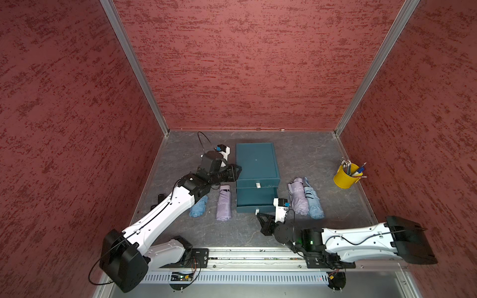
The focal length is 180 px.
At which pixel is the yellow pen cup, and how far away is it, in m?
(343, 180), 0.921 m
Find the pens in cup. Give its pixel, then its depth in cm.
(347, 164), 85.5 cm
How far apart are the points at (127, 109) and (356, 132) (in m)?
1.261
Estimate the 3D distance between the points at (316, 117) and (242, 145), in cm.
61.2
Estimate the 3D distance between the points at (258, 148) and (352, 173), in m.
0.520
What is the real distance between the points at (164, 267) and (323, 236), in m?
0.634
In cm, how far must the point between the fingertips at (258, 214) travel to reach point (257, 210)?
1.6
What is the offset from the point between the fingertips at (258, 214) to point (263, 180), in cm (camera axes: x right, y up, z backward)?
2.3, 14.1, -0.9
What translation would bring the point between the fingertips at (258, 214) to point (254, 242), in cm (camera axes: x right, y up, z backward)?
-1.4, -14.1, -4.3
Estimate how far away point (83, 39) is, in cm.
62.5
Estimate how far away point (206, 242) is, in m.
0.801
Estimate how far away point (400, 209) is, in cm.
77.5
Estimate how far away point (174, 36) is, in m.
0.814
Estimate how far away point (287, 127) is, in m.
1.262
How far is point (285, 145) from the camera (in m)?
1.160
